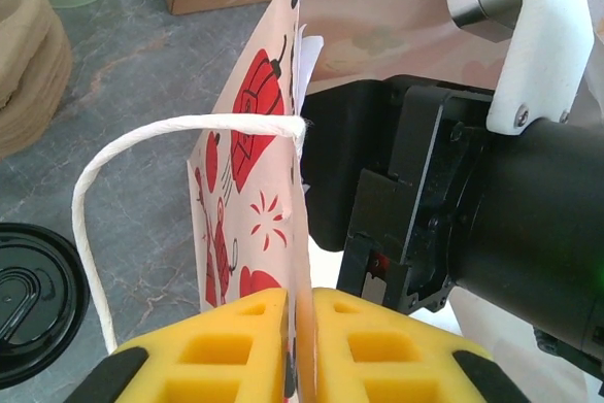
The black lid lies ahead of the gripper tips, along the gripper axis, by 114 mm.
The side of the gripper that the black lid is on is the left.
